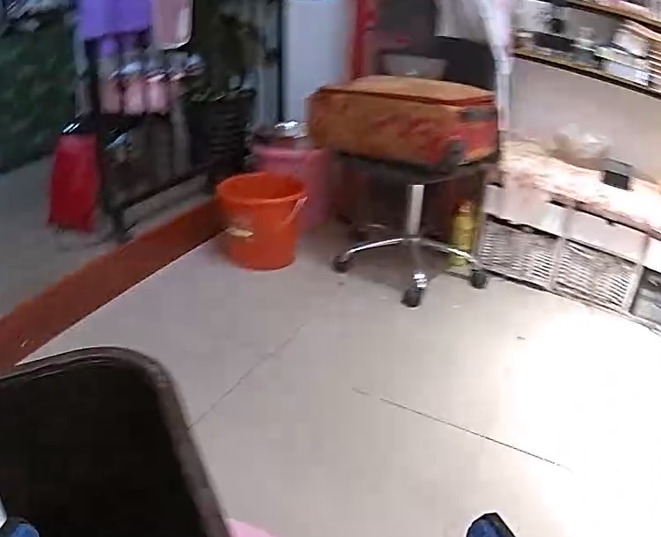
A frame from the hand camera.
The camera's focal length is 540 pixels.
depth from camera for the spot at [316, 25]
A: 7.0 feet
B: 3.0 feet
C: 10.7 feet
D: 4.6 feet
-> A
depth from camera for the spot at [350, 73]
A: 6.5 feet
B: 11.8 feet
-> A
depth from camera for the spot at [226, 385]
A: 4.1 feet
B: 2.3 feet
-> A
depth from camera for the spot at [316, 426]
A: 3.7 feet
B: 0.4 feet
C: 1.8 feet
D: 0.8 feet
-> A
